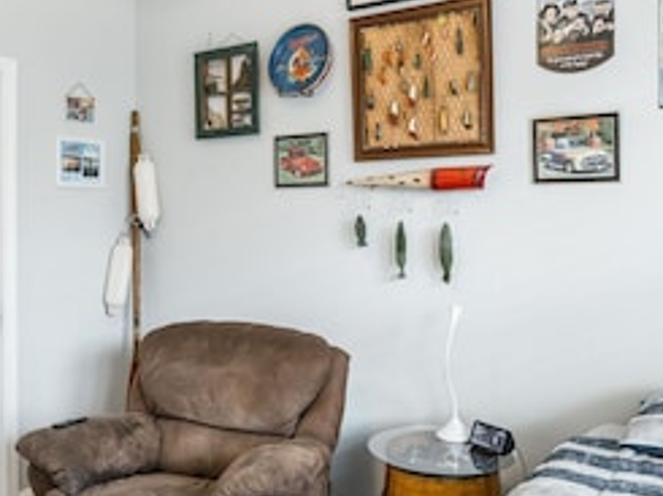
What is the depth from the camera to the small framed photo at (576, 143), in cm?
277.1
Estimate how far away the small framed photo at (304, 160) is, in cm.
348.8
